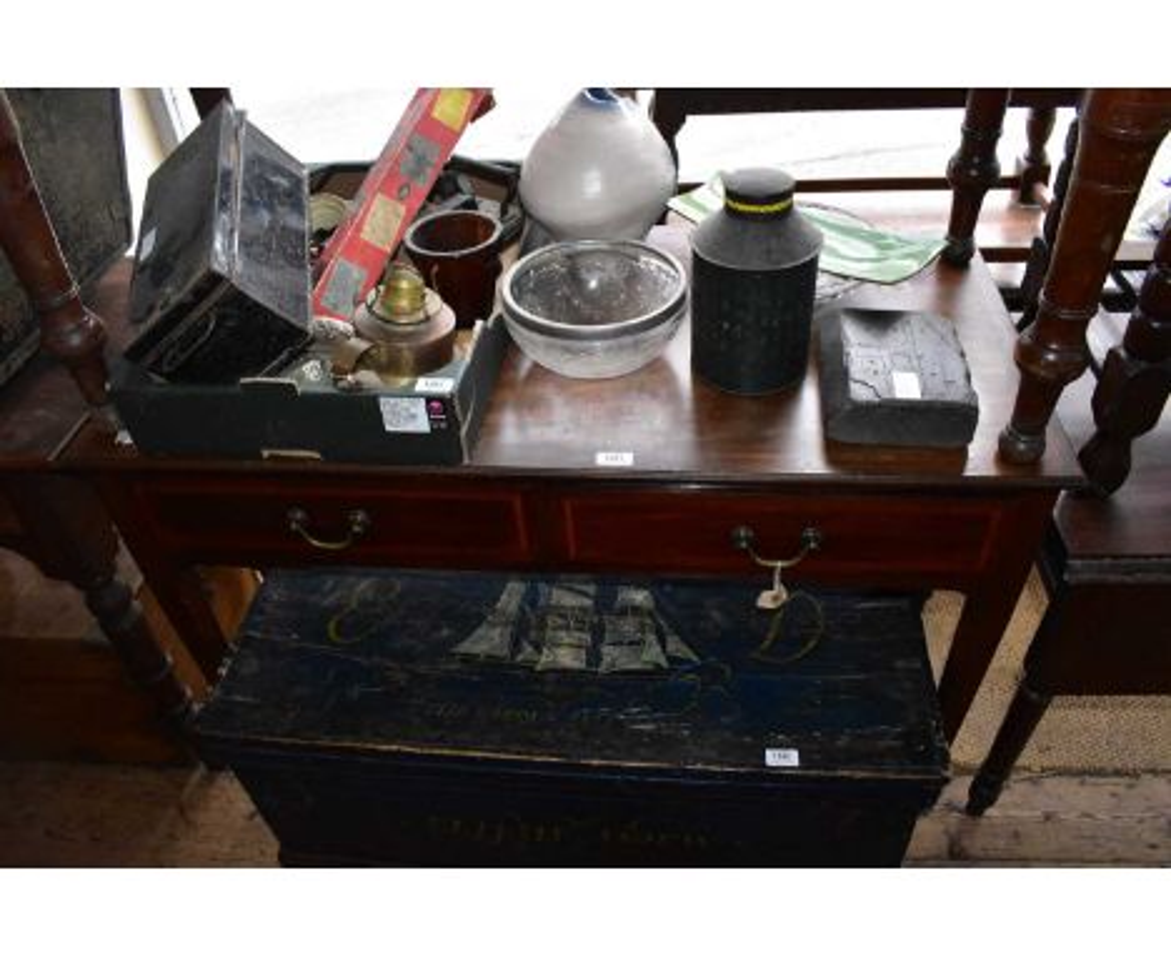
Q: How far back from the lens is the mahogany side table at (641,499)?
A: 5 feet.
Q: How far from the camera would you say the table drawer at (781,531) is?
A: 5 feet.
Q: distance from camera to the spot at (281,792)?
A: 6 feet.
Q: From the camera, how far is the glass bowl at (594,306)?
A: 6 feet.
Q: Which one is more in the foreground, the spot at (1144,722) or the spot at (404,213)?
A: The spot at (404,213).
